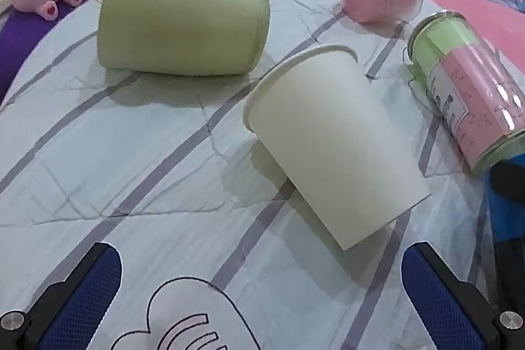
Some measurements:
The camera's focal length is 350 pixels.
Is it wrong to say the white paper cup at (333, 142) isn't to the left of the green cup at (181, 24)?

no

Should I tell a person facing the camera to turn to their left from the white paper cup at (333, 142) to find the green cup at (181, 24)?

no

